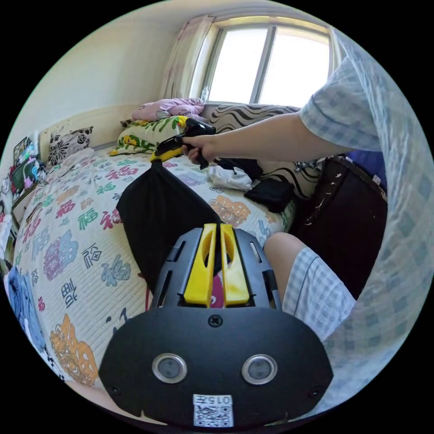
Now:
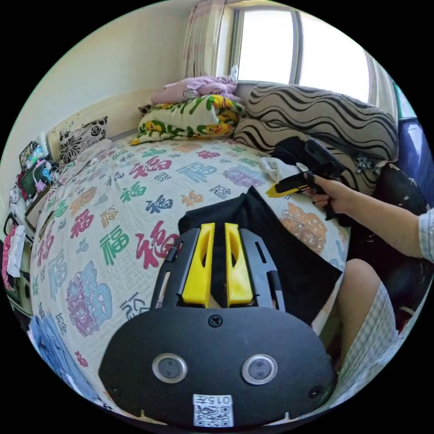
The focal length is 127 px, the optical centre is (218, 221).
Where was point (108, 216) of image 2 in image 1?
[86, 203]
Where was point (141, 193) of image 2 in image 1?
[112, 189]
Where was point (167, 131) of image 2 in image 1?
[141, 145]
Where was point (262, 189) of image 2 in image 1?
[200, 187]
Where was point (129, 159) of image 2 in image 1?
[107, 166]
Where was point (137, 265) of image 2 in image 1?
[99, 228]
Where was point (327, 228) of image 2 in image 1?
[252, 211]
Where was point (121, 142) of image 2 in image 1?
[102, 152]
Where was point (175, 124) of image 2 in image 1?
[148, 140]
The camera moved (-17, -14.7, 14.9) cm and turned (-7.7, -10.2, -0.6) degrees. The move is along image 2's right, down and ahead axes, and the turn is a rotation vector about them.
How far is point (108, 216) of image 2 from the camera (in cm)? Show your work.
In image 1: (86, 203)
Lens distortion: too large to triangulate
Estimated depth ≈ 37.9 cm
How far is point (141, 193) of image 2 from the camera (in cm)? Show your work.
In image 1: (112, 189)
Lens distortion: too large to triangulate
Estimated depth ≈ 46.0 cm
